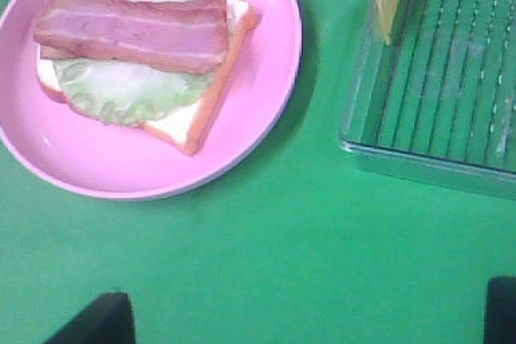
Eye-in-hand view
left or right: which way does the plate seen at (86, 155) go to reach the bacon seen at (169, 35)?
Right.
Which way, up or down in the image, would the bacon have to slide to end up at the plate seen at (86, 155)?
Down.
